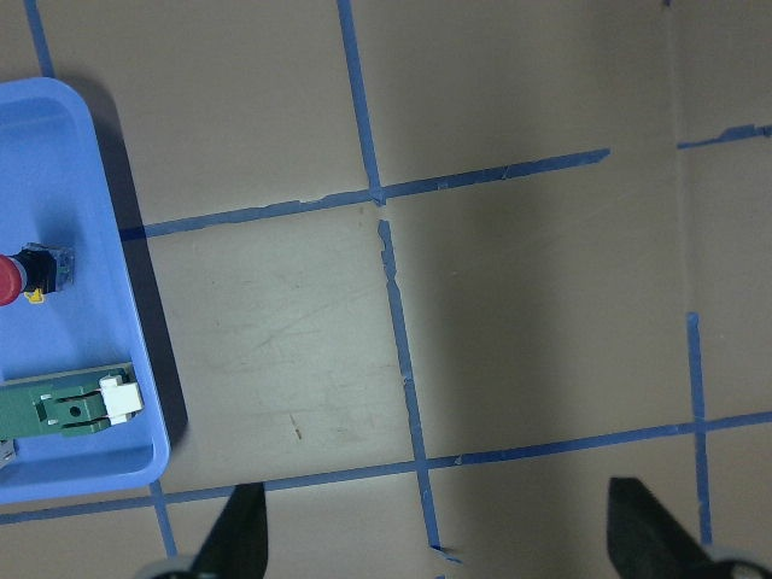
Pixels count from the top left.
Q: Tell the distance of the fingers tips to the red cap at (9,272). Measure in centimetres. Leave out the unit.
A: 37.2
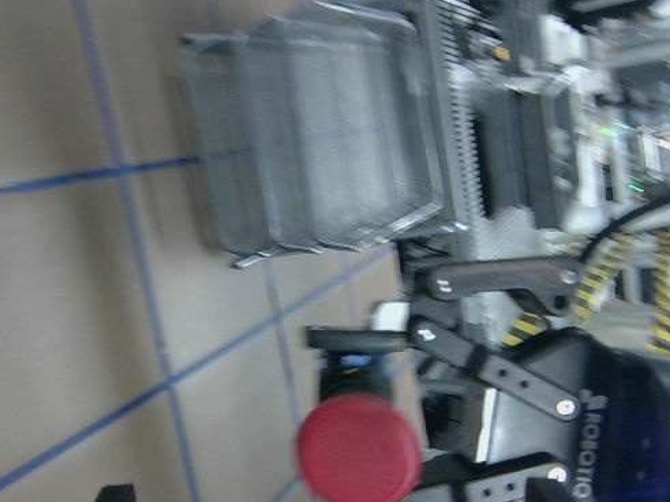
Q: Tell the distance of the fingers tips to the red cap at (359,452). Measure in centimetres. Leave out the unit.
A: 5.2
